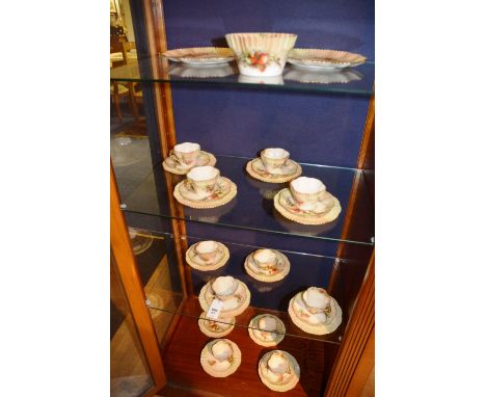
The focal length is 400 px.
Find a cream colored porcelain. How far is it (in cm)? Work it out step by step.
Location: (324, 58)
Edges: (289, 56), (366, 59)
Size in pixels = √((366 - 289)² + (59 - 56)²) = 77 px
True size ≈ 20.3 cm
Distance = focal length × true size / size in pixels = 400 × 20.3 / 77 = 105.5 cm
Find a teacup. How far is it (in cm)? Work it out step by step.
Location: (306, 191)
Edges: (290, 187), (323, 195)
Size in pixels = √((323 - 290)² + (195 - 187)²) = 34 px
True size ≈ 10.1 cm
Distance = focal length × true size / size in pixels = 400 × 10.1 / 34 = 118.8 cm
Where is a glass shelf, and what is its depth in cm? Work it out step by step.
Location: (233, 79)
Edges: (110, 71), (374, 81)
Size in pixels = √((374 - 110)² + (81 - 71)²) = 264 px
True size ≈ 65.3 cm
Distance = focal length × true size / size in pixels = 400 × 65.3 / 264 = 98.9 cm
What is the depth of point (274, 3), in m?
1.108
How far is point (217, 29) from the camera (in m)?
1.185
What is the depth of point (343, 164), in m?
1.379
